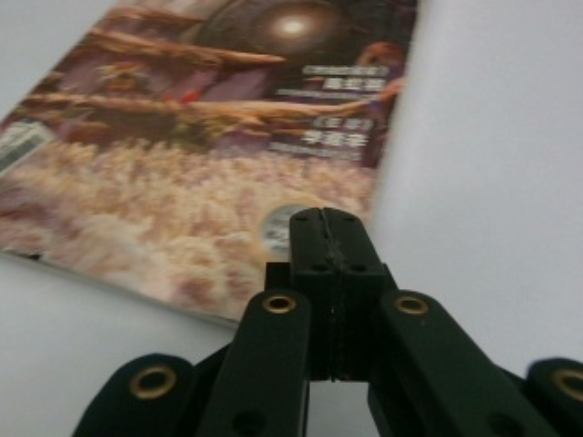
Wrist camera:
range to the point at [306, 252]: 0.088 metres
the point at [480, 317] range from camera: 0.128 metres
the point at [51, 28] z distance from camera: 0.248 metres
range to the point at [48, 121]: 0.188 metres
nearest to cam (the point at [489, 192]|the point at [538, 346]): the point at [538, 346]
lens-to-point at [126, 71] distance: 0.204 metres
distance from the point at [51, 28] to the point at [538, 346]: 0.307 metres
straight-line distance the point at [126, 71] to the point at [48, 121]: 0.046 metres
